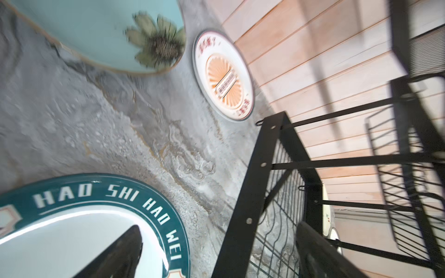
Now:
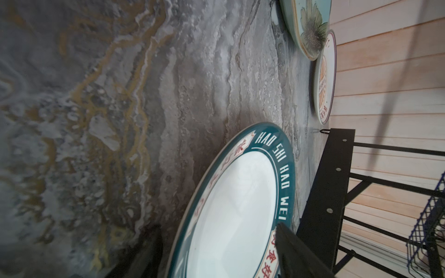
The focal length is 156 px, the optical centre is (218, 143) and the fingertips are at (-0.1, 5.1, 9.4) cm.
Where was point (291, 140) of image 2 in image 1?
[186, 158]
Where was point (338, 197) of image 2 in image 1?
[257, 202]
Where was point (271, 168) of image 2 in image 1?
[127, 212]
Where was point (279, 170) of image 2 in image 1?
[143, 208]
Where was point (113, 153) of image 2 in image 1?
out of view
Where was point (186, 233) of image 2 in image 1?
out of view
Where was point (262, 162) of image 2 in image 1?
[104, 213]
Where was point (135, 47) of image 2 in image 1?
out of view
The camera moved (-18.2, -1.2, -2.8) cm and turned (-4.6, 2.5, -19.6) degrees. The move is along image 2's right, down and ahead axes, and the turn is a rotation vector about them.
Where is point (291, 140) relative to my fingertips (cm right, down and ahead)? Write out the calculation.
In image 1: (186, 158)
Lens distortion: small
Corrected for the turn = (186, 158) rotated by (4.6, -2.5, 19.6) degrees = (178, 133)
Disparity in x = 178 - 291 = -113 px
Pixels from centre = 178 - 218 = -40 px
Depth = (focal length × move right - pixels from centre × move ahead) / disparity = (156 × (-18.2) - (-40) × (-2.8)) / (-113) = (-2839.2 - 112) / (-113) = -2951.2 / (-113) = 26.1 cm
Right of the camera = (x - centre x) × depth / focal length = (291 - 218) × 26.1 / 156 = 12.2 cm
Down from the camera = (y - centre y) × depth / focal length = (140 - 143) × 26.1 / 156 = -0.5 cm
Offset = (right, down, depth) - fingertips = (12.2, -0.5, 26.1) - (-0.1, 5.1, 9.4) = (12.3, -5.6, 16.7) cm
Would the fingertips close on that exact spot? no
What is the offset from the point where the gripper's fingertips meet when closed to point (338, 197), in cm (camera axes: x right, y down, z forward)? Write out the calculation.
In image 1: (257, 202)
Lens distortion: small
Corrected for the turn = (257, 202) rotated by (4.6, -2.5, 19.6) degrees = (230, 196)
Disparity in x = 230 - 338 = -108 px
Pixels from centre = 230 - 218 = 12 px
Depth = (focal length × move right - pixels from centre × move ahead) / disparity = (156 × (-18.2) - 12 × (-2.8)) / (-108) = (-2839.2 - (-33.6)) / (-108) = -2805.6 / (-108) = 26.0 cm
Right of the camera ≈ 20.0 cm
Down from the camera ≈ 8.5 cm
Offset = (right, down, depth) - fingertips = (20.0, 8.5, 26.0) - (-0.1, 5.1, 9.4) = (20.1, 3.4, 16.6) cm
Would the fingertips close on that exact spot? no
